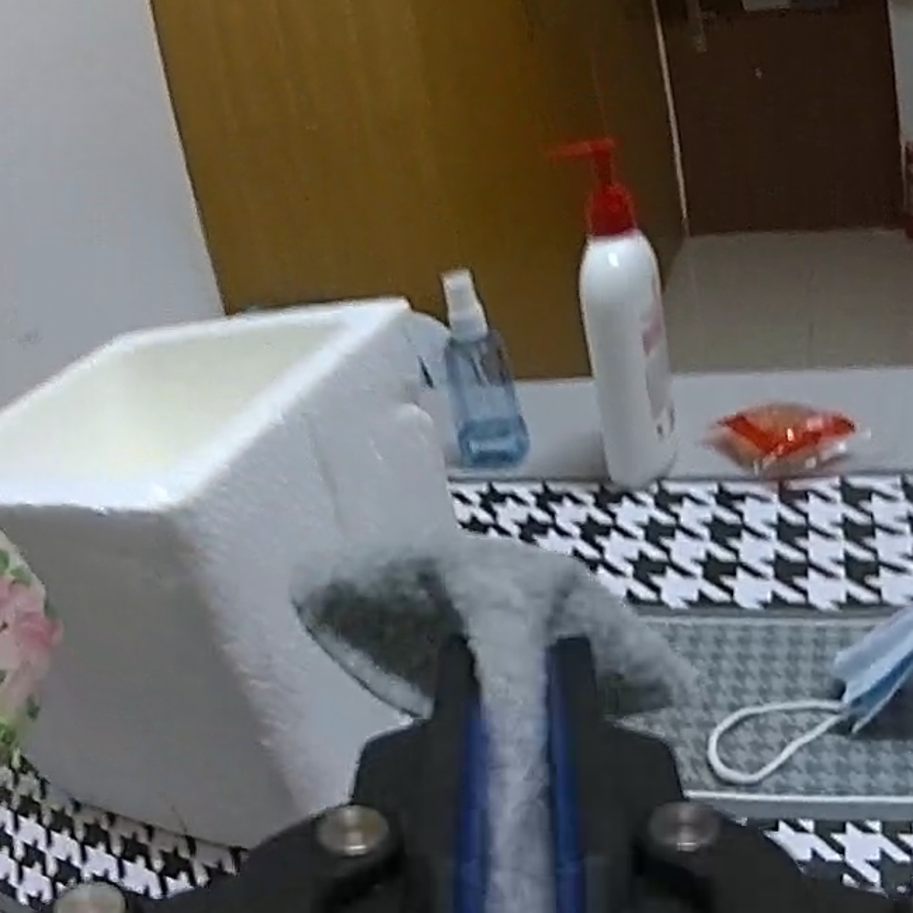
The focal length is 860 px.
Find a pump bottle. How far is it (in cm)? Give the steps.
Location: (625, 356)
Opposite edges: (597, 139), (648, 485)
Span in the image = √((648 − 597)² + (485 − 139)²) = 350 px
Physical span ≈ 20.3 cm
Distance = focal length × physical span / span in the image = 860 × 20.3 / 350 = 49.9 cm
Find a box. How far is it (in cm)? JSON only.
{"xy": [232, 496], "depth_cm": 24.7}
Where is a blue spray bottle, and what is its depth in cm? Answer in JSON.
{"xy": [481, 384], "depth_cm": 55.4}
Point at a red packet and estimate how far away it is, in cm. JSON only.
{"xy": [787, 433], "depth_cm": 49.2}
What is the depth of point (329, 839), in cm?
7.5
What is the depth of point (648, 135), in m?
3.348
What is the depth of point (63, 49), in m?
1.345
